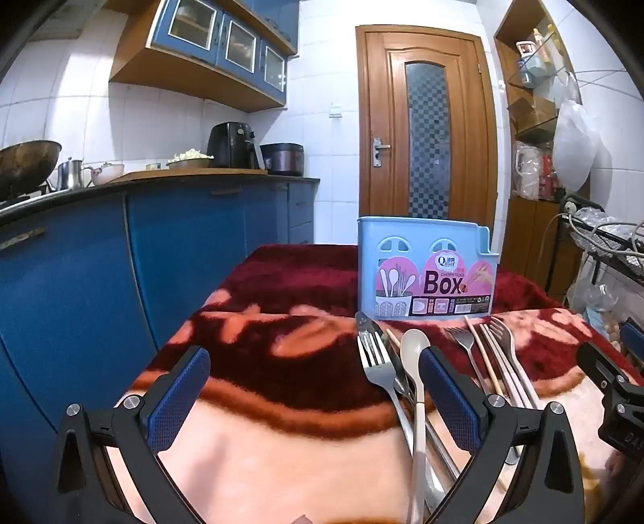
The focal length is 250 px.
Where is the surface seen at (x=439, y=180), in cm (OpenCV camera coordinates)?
(73.2, -56.9, 128.0)

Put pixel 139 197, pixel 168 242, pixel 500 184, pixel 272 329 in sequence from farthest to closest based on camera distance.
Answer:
pixel 500 184, pixel 168 242, pixel 139 197, pixel 272 329

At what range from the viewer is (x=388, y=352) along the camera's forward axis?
7.80 inches

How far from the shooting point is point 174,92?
85.0cm

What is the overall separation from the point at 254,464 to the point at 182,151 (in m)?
1.361

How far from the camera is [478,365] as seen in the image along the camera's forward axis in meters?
0.181

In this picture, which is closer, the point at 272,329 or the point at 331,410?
the point at 331,410

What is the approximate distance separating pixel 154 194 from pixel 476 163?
157.4 centimetres

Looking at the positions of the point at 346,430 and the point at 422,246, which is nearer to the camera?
the point at 346,430

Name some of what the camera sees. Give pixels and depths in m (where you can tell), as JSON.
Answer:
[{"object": "air fryer", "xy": [233, 145], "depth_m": 0.989}, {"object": "wooden door", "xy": [426, 121], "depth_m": 1.174}, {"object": "beige spoon", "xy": [415, 363]}, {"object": "steel fork", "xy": [378, 367], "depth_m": 0.187}, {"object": "blanket-covered table", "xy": [281, 443], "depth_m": 0.128}]

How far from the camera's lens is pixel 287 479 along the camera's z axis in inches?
4.07

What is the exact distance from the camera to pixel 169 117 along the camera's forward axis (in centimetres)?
88.8

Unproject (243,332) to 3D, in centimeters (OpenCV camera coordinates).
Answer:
(-7.5, 5.8, 24.4)

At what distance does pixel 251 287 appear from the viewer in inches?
13.97

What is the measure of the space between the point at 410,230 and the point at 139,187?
1.841 ft

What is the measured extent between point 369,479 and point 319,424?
0.052m

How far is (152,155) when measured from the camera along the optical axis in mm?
869

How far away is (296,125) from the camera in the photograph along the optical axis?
1415 mm
